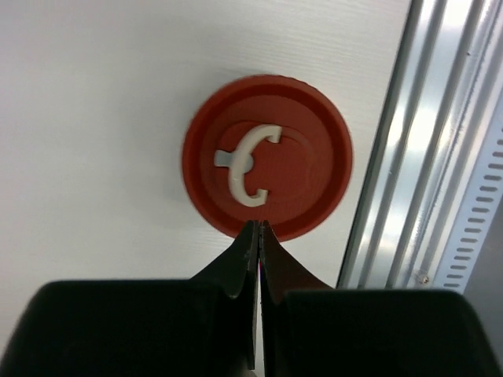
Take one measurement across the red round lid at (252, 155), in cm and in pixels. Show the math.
Actual size: about 11.1 cm
Edge pixels: (183, 149), (352, 164)
Apparent size = sqrt((352 - 183)^2 + (164 - 149)^2) = 170 px
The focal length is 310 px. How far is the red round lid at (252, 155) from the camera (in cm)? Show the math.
Distance from the camera = focal length * actual size / apparent size = 310 * 11.1 / 170 = 20.2 cm
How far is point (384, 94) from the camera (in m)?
0.256
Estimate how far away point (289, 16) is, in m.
0.231
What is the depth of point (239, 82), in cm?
18.7
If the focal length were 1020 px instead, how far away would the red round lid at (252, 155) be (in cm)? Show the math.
Distance from the camera = focal length * actual size / apparent size = 1020 * 11.1 / 170 = 66.6 cm
